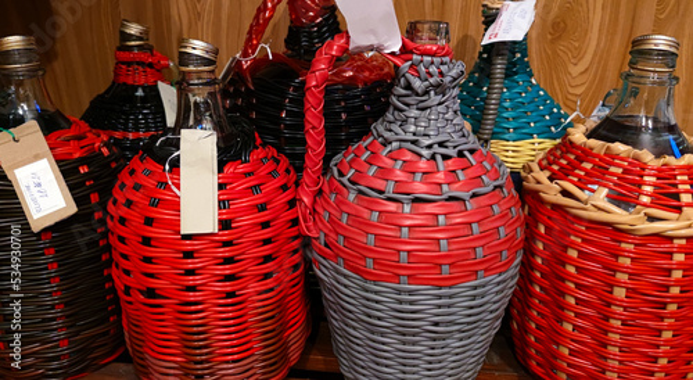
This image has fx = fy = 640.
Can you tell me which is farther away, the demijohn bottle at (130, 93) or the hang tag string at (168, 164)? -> demijohn bottle
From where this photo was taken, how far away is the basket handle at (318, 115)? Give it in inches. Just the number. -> 22.0
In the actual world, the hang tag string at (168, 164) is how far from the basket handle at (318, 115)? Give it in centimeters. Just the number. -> 13.8
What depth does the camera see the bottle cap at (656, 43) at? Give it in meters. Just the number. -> 0.547
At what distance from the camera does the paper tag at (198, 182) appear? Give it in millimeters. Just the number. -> 545
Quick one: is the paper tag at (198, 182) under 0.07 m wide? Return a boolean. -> True
